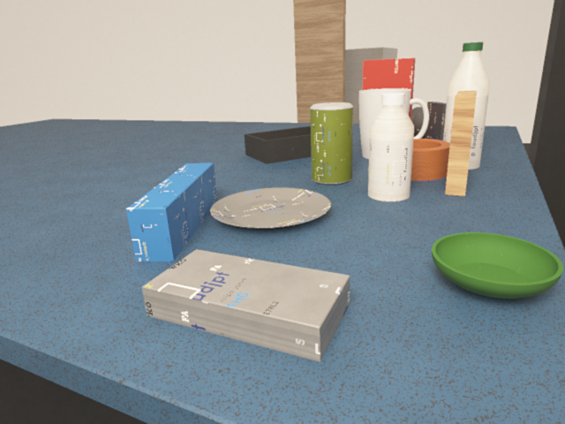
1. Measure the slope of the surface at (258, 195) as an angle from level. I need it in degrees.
Approximately 22 degrees.
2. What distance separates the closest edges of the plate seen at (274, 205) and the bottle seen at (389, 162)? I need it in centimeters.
Approximately 7.1 centimeters.
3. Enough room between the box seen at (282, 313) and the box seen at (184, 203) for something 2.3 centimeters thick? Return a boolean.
True
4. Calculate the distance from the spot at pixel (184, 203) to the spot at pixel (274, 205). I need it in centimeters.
Approximately 14.4 centimeters.
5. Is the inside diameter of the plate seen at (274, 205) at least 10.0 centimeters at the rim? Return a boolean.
True
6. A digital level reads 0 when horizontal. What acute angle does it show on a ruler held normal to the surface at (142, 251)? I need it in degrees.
Approximately 0 degrees.
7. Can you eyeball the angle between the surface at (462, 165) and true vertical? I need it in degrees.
Approximately 0 degrees.
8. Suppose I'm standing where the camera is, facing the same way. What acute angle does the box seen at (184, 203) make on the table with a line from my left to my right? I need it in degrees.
Approximately 85 degrees.
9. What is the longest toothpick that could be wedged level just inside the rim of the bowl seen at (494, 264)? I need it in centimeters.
Approximately 9.0 centimeters.
